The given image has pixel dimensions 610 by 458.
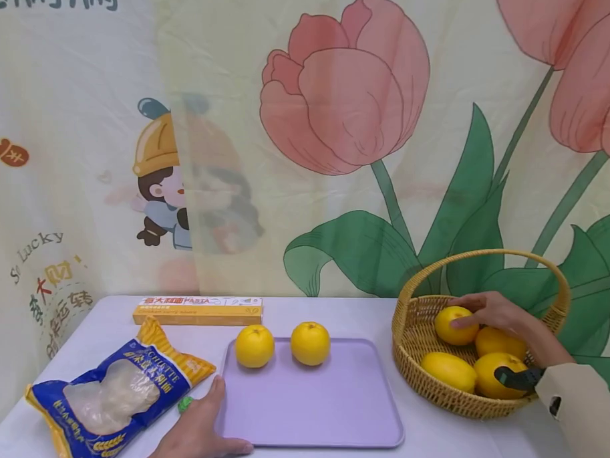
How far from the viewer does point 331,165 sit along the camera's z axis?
0.613 meters

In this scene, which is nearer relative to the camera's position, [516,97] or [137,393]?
[137,393]

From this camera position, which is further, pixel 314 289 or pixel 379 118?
pixel 314 289

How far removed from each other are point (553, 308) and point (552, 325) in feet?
0.099

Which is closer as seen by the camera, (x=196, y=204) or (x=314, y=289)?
(x=196, y=204)

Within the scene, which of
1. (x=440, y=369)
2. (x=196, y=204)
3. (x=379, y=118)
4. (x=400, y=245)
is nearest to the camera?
(x=440, y=369)

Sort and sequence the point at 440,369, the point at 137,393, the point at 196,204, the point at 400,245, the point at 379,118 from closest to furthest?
1. the point at 137,393
2. the point at 440,369
3. the point at 379,118
4. the point at 196,204
5. the point at 400,245

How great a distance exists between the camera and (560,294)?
1.773 ft

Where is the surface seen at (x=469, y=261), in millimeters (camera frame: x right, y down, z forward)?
(380, 85, 769)

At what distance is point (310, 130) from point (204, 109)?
19.1 centimetres

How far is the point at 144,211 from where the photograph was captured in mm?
645

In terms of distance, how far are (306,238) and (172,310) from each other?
1.132 ft

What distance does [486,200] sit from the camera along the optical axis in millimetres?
674

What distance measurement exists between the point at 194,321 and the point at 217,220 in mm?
255

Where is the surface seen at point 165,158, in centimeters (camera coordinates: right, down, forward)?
(-27.3, -15.3, 59.6)

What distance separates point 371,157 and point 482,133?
0.204 m

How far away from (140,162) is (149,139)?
0.053 meters

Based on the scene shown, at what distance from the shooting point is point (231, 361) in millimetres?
595

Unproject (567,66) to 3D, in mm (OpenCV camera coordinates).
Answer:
(441, -304, 576)

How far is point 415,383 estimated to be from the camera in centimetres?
55.6

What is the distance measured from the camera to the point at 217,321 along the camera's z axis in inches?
26.49

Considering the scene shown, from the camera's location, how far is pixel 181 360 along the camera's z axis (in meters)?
0.538

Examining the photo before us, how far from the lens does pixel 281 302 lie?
755mm
